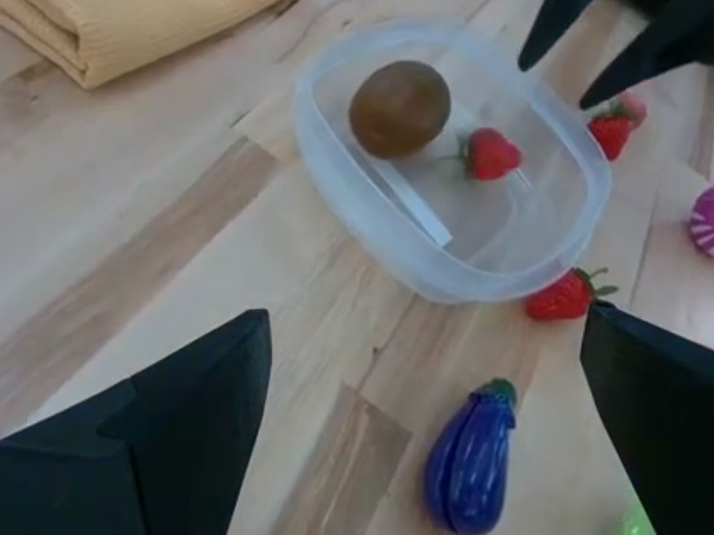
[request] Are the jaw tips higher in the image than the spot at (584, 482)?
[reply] Yes.
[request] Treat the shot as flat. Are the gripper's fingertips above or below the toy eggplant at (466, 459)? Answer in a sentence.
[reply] In the shot, the gripper's fingertips are above the toy eggplant at (466, 459).
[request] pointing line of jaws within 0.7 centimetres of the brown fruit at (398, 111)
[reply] No
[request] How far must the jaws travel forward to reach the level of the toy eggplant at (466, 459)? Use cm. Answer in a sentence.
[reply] Along the gripper's pointing direction, the toy eggplant at (466, 459) lies ahead of the fingertips by 8.4 centimetres.
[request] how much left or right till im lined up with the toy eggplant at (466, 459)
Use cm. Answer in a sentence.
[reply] The lateral offset of the toy eggplant at (466, 459) from the gripper fingertips is 2.8 centimetres right.
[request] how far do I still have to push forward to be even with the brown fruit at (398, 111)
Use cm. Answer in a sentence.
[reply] Along where the gripper points, the separation between its tips and the brown fruit at (398, 111) is 20.5 centimetres.
